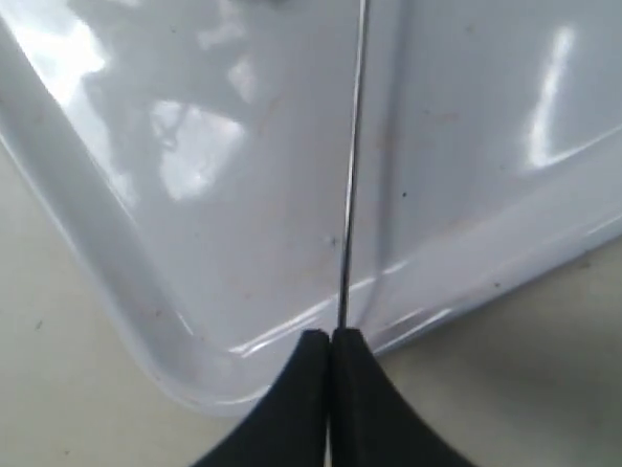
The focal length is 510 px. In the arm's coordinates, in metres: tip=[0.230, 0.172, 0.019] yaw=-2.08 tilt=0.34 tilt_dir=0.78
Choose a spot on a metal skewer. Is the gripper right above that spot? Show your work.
Metal skewer: at (357, 110)
Spot straight below the gripper: (358, 324)
Gap right in the picture: about -0.004 m
Gap up in the picture: about 0.058 m
Picture right, in the arm's axes = (cos(yaw), sin(yaw)) = (cos(-2.08), sin(-2.08)) = (-0.487, -0.873)
Picture up, in the arm's axes = (-sin(yaw), cos(yaw)) = (0.873, -0.487)
Move = gap right * picture right + gap up * picture up = -0.004 * (-0.487, -0.873) + 0.058 * (0.873, -0.487) = (0.053, -0.025) m
New position = tip + move = (0.230, 0.172) + (0.053, -0.025) = (0.283, 0.147) m
Length of the move = sqrt(0.053^2 + (-0.025)^2) = 0.059 m
Lined up (within 0.02 m)? 0.059 >= 0.02, so no
